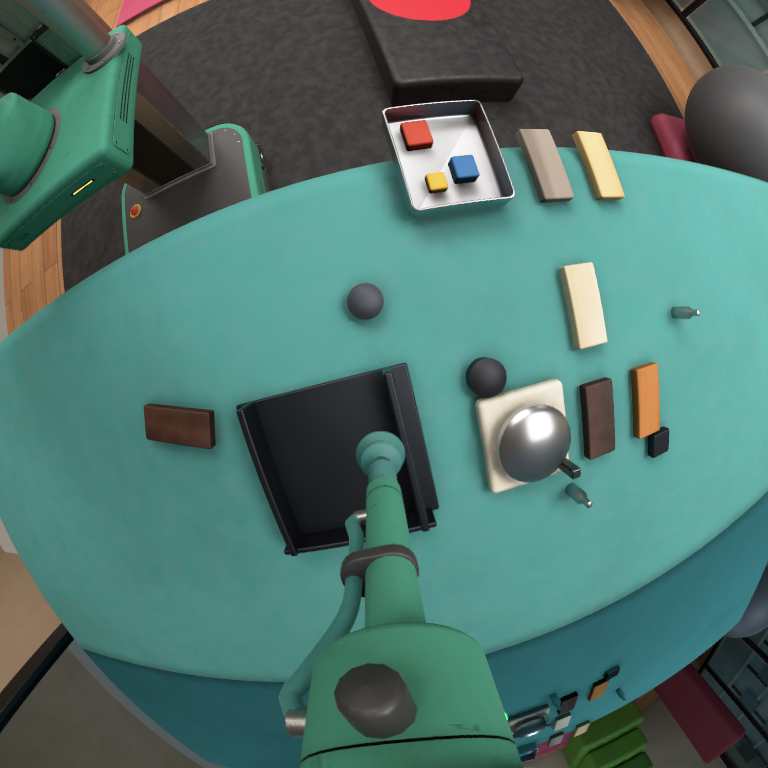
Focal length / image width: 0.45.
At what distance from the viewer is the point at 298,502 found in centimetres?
42.4

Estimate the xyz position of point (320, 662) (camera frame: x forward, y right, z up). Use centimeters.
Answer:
(5.8, -1.4, -6.3)

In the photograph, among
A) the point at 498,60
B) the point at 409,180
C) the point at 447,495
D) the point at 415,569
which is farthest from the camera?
the point at 498,60

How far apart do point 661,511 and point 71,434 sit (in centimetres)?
106.5

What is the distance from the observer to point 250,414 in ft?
1.230

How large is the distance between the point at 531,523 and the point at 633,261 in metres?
0.421

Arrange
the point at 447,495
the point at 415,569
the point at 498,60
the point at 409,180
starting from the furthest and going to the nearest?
the point at 498,60, the point at 447,495, the point at 409,180, the point at 415,569

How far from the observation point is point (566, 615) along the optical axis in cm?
49.1

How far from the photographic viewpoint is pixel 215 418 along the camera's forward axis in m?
0.411

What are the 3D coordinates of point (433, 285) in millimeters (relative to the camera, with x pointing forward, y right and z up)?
(393, 59, 117)

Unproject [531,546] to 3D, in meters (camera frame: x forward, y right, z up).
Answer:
(0.457, 0.228, -0.252)

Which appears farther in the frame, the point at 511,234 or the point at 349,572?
the point at 511,234

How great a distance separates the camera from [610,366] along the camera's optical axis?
41.6 centimetres

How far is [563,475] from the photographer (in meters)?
0.439

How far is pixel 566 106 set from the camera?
3.305 feet

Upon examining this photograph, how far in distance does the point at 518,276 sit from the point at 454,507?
0.315 m

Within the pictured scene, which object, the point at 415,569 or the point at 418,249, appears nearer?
the point at 415,569

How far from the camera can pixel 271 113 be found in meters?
0.998

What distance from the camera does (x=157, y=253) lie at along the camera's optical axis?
0.374m

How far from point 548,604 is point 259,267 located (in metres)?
0.711

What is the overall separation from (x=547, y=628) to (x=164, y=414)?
2.479 feet

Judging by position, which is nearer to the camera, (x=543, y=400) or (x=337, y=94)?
(x=543, y=400)

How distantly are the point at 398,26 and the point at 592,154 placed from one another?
1.151 metres
